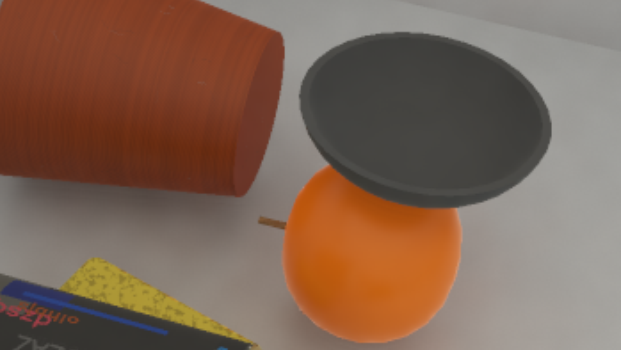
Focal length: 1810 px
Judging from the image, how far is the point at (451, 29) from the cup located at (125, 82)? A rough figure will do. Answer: about 174 mm
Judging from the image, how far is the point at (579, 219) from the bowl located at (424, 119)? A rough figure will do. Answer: about 91 mm
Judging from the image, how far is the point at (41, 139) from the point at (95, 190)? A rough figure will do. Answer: about 52 mm
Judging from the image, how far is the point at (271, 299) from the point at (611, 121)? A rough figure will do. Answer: about 159 mm
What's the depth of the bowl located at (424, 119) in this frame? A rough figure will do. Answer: about 601 mm
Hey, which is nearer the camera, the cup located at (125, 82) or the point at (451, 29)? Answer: the cup located at (125, 82)
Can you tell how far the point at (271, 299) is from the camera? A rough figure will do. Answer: about 628 mm
